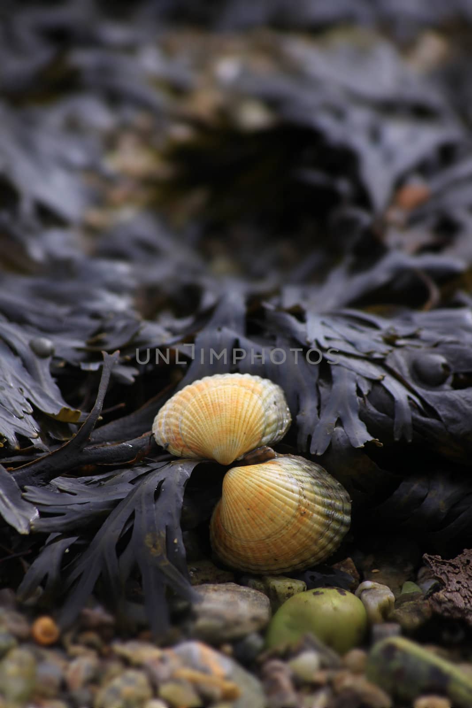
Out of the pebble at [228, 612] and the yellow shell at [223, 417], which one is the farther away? The yellow shell
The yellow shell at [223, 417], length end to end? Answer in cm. 3.7 centimetres
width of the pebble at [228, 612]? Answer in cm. 1.8 centimetres
